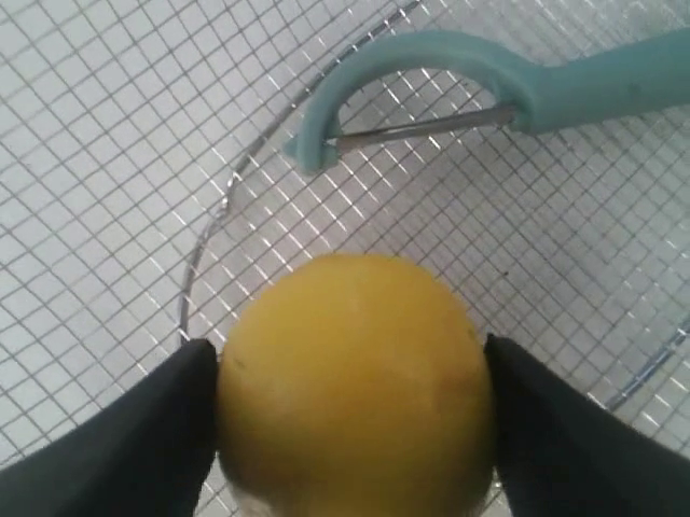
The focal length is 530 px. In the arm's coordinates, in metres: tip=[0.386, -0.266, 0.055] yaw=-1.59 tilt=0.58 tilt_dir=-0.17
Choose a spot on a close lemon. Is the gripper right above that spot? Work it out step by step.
Close lemon: at (356, 388)
Going straight down, the gripper lands at: (351, 376)
Error right in the picture: about -0.003 m
Error up in the picture: about -0.001 m
Picture right, in the arm's axes = (cos(yaw), sin(yaw)) = (cos(-1.59), sin(-1.59)) = (-0.019, -1.000)
Picture up, in the arm's axes = (-sin(yaw), cos(yaw)) = (1.000, -0.019)
Move = error right * picture right + error up * picture up = -0.003 * (-0.019, -1.000) + (-0.001) * (1.000, -0.019) = (-0.001, 0.003) m
New position = tip + move = (0.386, -0.266) + (-0.001, 0.003) = (0.385, -0.263) m
Distance to move = sqrt((-0.001)^2 + 0.003^2) = 0.003 m
Lined up (within 0.02 m)? 0.003 < 0.02, so yes
